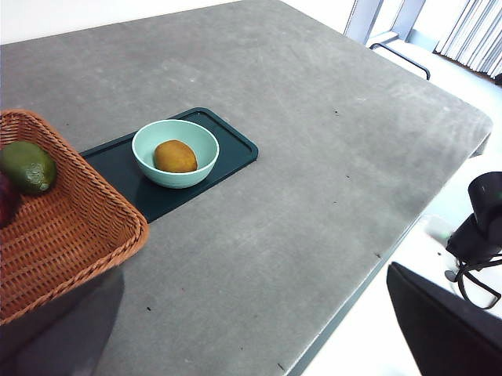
**Question:** Which way does the basket at [68, 234] have to go in the picture to reach the green fruit at [27, 164]? Up or down?
**Answer:** up

**Question:** Is the green fruit at [27, 164] to the right or left of the gripper in the image?
**Answer:** left

**Question:** Toward which side of the photo does the basket at [68, 234] have to be moved to sit in line with the gripper?
**Answer:** right

